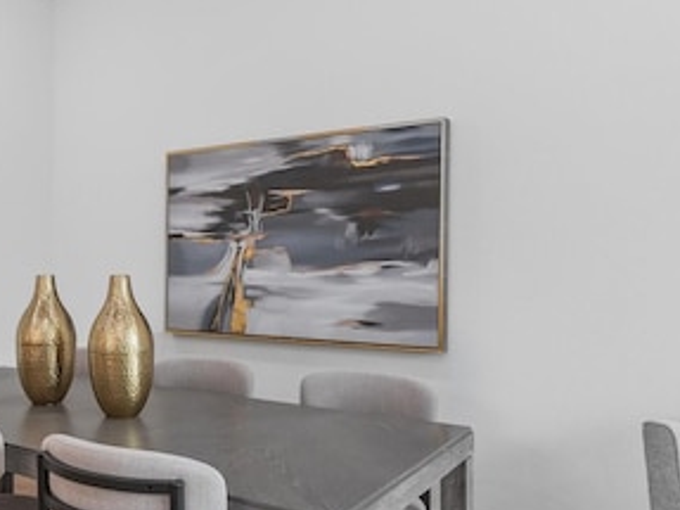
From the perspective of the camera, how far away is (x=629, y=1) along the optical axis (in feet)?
9.15

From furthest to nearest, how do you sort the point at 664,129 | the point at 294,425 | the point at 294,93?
the point at 294,93 > the point at 664,129 > the point at 294,425

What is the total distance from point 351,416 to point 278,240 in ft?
4.20

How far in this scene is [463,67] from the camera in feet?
9.96

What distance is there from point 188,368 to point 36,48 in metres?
2.41

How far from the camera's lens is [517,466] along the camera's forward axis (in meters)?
2.90

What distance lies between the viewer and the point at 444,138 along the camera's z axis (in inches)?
117

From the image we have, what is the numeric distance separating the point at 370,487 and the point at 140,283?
2.51 m

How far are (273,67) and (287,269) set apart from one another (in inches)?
38.3

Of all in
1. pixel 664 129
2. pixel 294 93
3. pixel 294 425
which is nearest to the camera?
pixel 294 425

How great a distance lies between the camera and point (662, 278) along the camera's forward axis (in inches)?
107

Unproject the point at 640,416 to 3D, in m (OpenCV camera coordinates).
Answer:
(1.01, 0.57, 2.73)

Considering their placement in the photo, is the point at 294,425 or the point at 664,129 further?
the point at 664,129

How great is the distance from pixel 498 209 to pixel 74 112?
2.50 m

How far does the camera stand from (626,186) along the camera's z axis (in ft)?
9.09

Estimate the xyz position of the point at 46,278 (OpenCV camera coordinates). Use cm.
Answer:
(-99, 8, 220)

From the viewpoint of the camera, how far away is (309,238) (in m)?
3.21

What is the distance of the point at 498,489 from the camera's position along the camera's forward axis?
2.93m

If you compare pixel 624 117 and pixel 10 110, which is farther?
pixel 10 110

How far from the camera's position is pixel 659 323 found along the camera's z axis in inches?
107

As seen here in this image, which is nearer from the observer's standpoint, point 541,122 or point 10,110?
point 541,122

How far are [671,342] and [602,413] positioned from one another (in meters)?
0.34

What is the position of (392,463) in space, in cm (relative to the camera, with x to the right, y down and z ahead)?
(11, 49, 170)
